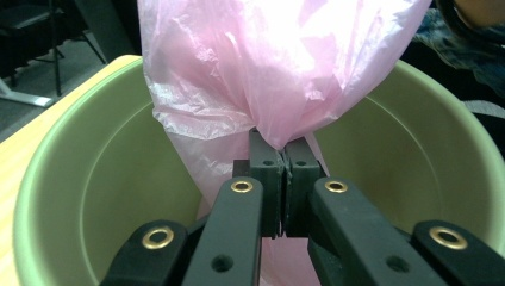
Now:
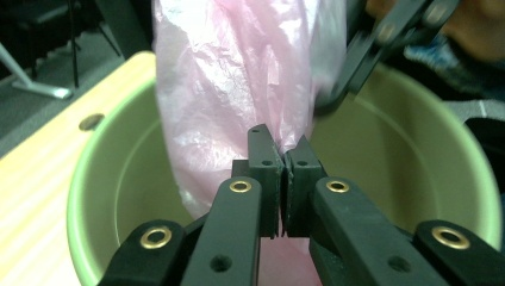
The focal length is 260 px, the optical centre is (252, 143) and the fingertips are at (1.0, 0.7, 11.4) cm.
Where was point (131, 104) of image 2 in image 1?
[104, 91]
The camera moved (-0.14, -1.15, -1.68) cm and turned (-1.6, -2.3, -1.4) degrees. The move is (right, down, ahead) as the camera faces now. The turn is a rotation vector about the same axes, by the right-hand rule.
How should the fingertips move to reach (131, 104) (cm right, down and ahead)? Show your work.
Same point in image 1: (104, 91)
Lens distortion: small
With the camera's turn undone = (104, 91) rotated by (1.6, 2.3, 1.4) degrees = (118, 81)
Disparity in y = 81 - 104 = -23 px
Pixels from centre = 81 - 143 = -62 px
Depth = (focal length · move down - pixels from centre · move ahead) / disparity = (260 · (-1.15) - (-62) · (-1.68)) / (-23) = (-299 - 104.16) / (-23) = -403.16 / (-23) = 17.5 cm
Right of the camera = (x - centre x) · depth / focal length = (131 - 252) · 17.5 / 260 = -8.1 cm
Down from the camera = (y - centre y) · depth / focal length = (104 - 143) · 17.5 / 260 = -2.6 cm
Offset = (right, down, depth) - fingertips = (-8.1, -2.6, 17.5) - (1.0, 0.7, 11.4) = (-9.1, -3.3, 6.1) cm
Between the fingers? no
